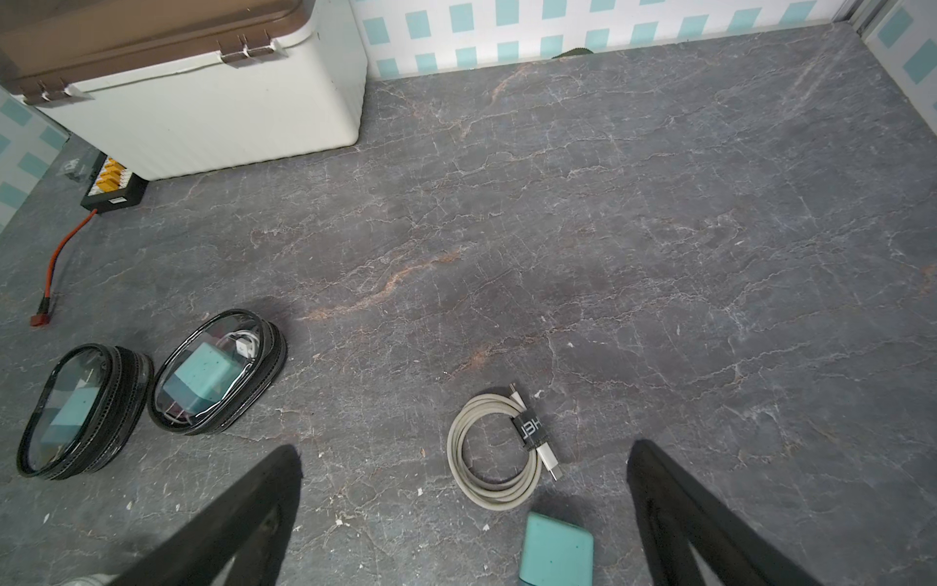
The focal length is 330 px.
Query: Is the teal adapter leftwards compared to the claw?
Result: no
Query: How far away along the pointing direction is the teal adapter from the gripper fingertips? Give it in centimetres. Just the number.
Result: 5.0
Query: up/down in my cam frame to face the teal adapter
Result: down
